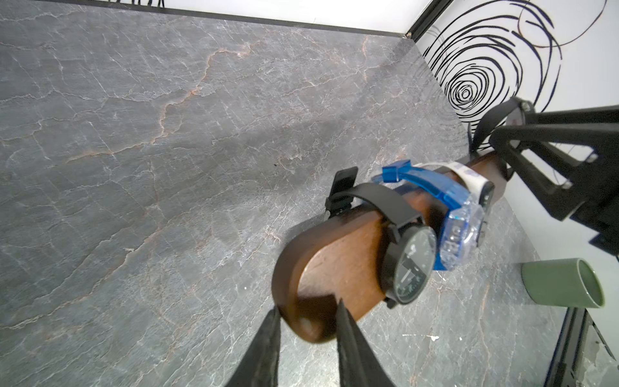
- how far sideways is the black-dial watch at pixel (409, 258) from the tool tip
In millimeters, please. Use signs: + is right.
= 49
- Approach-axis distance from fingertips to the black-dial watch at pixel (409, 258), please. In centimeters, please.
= 1.8
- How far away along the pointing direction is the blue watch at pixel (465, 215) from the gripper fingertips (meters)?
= 0.038
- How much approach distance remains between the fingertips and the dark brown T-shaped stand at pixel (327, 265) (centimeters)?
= 0.7
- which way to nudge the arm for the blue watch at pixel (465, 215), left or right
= right
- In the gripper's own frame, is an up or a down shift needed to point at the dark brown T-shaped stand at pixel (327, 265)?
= up
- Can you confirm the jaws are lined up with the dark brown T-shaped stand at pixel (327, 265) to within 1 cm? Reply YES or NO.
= NO
